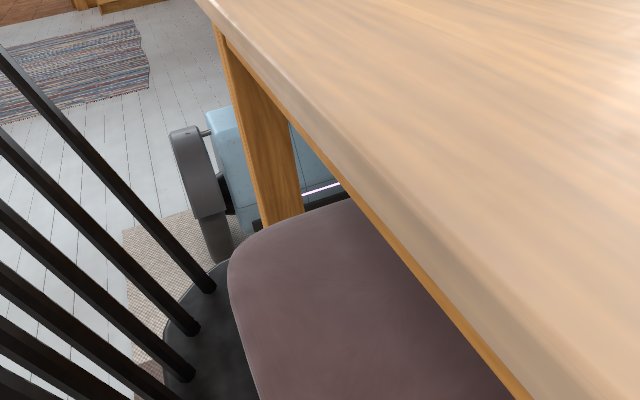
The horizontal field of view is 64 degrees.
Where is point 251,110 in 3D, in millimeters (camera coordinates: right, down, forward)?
(-103, -134, 768)

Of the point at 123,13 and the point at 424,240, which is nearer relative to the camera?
the point at 424,240

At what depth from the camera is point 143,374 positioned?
0.404 metres

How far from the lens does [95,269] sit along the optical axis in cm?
141.5

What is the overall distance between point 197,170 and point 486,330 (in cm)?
104.7

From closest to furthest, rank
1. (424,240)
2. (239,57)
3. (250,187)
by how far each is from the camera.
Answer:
(424,240), (239,57), (250,187)

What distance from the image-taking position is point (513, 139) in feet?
0.622

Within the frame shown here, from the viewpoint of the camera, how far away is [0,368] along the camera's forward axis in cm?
20.9

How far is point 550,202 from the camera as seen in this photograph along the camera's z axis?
15.6 cm

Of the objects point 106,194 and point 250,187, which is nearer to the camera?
point 250,187

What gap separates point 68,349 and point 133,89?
1.718m

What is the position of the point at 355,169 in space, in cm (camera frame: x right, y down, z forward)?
(1.5, -1.3, 21.1)

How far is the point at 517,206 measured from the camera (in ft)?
0.513

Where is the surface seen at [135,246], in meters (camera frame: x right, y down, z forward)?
(-0.528, 0.133, 1.469)

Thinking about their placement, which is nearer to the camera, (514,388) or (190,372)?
(514,388)

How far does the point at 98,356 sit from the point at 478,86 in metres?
0.318

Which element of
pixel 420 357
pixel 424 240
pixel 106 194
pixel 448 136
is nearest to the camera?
pixel 424 240

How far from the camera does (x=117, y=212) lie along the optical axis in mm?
1647

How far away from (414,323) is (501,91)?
288 millimetres

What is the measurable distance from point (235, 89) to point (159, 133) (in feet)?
4.839

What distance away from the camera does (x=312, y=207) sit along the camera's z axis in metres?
1.254

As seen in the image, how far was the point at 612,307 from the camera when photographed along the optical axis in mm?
120

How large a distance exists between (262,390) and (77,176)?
5.572ft
